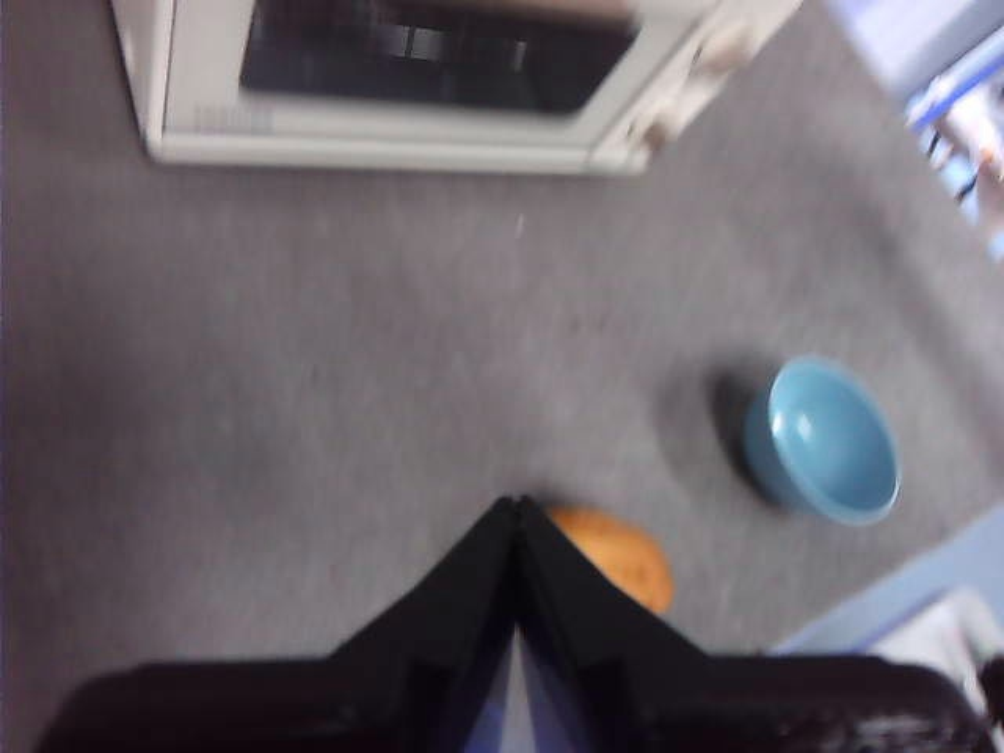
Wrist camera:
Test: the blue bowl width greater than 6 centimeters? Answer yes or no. Yes
